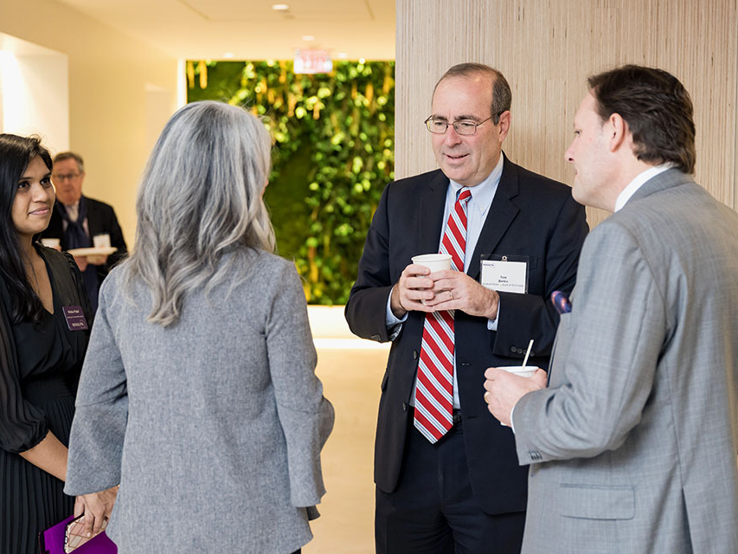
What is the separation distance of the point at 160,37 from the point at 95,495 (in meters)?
7.32

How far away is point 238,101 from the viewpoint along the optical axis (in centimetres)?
1068

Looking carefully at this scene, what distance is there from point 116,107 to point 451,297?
671cm

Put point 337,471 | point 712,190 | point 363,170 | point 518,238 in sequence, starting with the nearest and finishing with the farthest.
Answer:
point 518,238 < point 712,190 < point 337,471 < point 363,170

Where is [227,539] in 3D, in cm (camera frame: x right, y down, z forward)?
(-26, 49, 146)

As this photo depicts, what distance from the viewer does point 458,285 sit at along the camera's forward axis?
192 centimetres

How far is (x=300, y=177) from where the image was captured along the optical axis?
1060 centimetres

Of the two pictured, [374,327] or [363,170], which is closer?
[374,327]

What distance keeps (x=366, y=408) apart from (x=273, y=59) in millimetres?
5107

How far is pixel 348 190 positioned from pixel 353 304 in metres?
8.34

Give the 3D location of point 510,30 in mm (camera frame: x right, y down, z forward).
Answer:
(497, -868, 2805)

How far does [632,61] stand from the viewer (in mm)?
2808

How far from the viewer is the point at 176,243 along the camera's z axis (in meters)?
1.46

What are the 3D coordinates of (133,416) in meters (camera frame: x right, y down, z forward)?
(-0.45, 0.27, 1.52)

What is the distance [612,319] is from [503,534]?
0.90 meters

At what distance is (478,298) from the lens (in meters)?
1.95

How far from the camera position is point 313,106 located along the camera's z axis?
10.5 meters

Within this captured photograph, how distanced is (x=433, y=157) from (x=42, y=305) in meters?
1.37

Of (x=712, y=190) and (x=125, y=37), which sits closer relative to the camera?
(x=712, y=190)

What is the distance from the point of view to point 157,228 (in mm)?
1481

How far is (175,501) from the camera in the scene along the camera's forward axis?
147 centimetres

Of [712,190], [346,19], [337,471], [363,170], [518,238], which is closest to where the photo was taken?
[518,238]

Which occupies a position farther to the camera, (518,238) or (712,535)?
(518,238)
